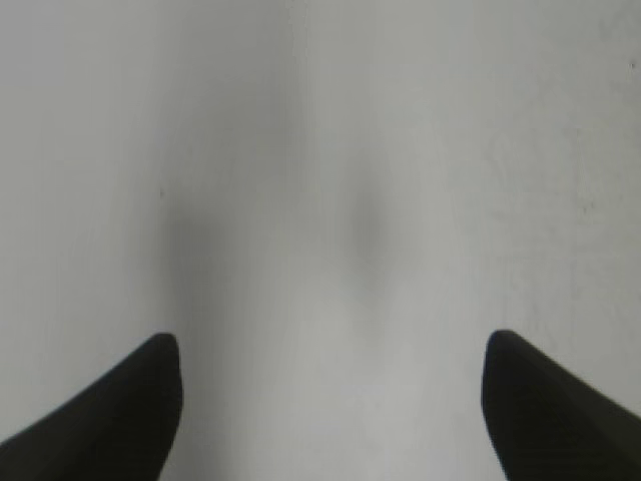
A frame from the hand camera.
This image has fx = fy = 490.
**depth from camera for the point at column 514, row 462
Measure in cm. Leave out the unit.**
10

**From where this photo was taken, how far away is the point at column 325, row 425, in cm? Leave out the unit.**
28

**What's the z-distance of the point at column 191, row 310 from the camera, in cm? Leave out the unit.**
28

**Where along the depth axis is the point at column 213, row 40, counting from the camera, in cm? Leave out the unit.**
28

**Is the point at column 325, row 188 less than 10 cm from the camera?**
no

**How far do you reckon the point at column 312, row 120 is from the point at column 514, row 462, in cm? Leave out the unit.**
21

